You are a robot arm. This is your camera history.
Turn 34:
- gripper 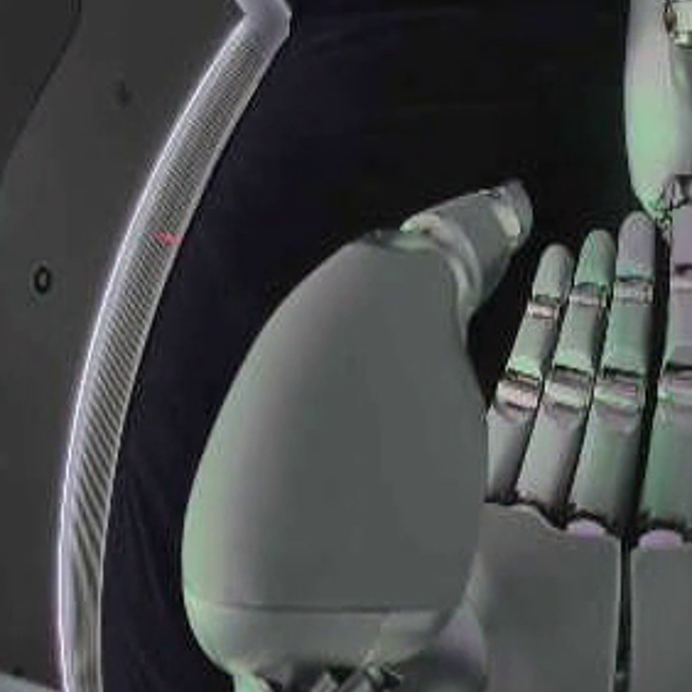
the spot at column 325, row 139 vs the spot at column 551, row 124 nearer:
the spot at column 551, row 124
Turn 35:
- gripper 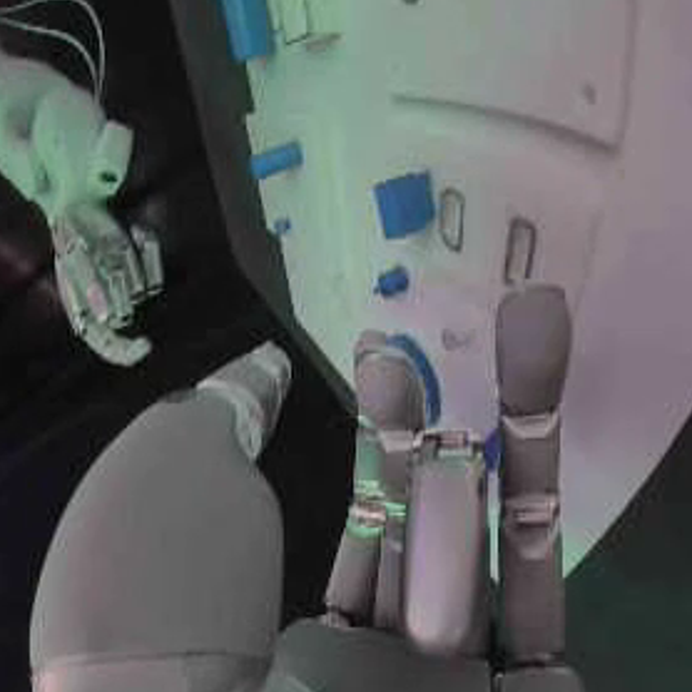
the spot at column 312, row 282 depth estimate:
0.369 m
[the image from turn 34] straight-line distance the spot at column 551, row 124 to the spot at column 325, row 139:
0.638 m
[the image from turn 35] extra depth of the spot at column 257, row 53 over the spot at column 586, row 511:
0.097 m
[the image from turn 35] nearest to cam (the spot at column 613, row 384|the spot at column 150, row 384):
the spot at column 613, row 384
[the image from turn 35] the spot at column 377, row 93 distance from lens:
0.171 m
